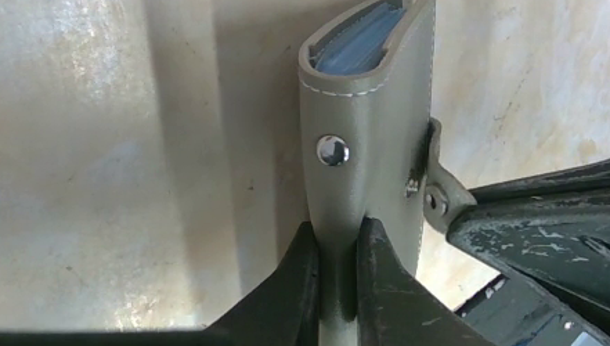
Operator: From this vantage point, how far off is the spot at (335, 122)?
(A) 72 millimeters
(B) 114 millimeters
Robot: B
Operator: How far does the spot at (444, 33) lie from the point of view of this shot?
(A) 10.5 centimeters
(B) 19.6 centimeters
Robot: B
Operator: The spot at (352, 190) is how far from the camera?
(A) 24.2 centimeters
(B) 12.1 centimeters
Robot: B
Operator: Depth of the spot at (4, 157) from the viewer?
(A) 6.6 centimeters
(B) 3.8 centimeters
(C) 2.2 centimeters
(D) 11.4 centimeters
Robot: D
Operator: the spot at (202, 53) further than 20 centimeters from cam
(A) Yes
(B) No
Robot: B
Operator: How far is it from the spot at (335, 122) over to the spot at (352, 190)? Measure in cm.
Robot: 1.5 centimeters.
